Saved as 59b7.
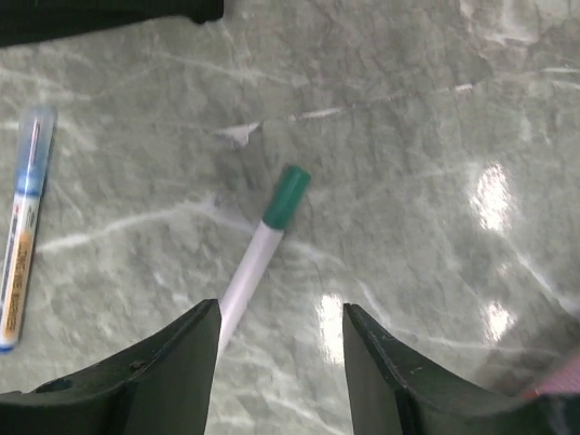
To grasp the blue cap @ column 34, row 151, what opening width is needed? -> 1.6 centimetres
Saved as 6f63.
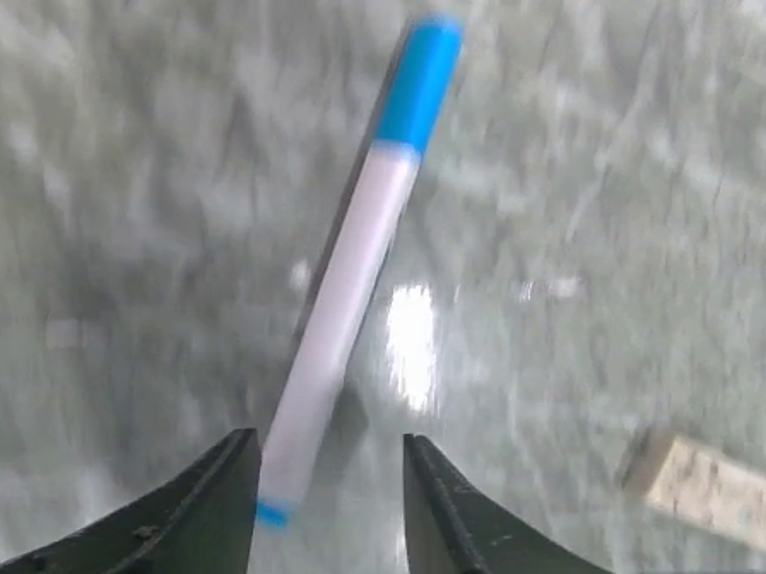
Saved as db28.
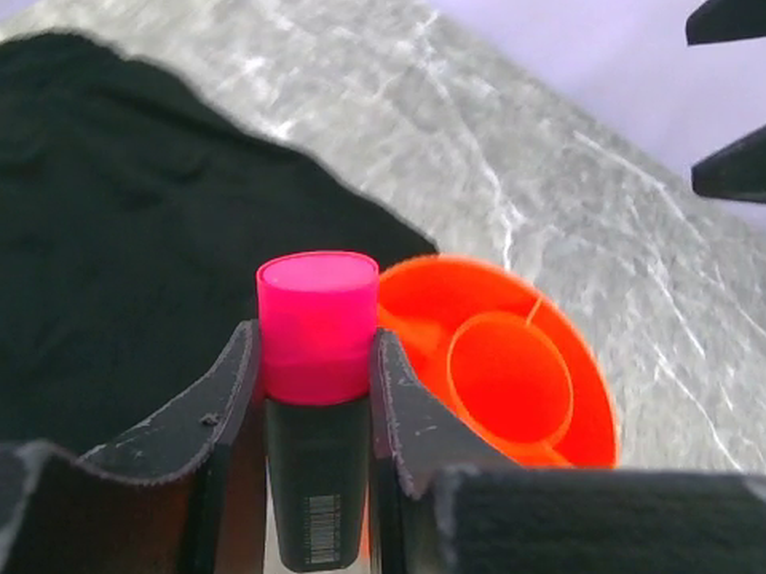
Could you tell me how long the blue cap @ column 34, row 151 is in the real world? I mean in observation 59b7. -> 4.4 centimetres
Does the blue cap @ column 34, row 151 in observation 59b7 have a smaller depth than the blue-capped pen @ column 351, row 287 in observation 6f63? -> no
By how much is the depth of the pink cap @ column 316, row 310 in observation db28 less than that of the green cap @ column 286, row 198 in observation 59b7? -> 7.3 centimetres
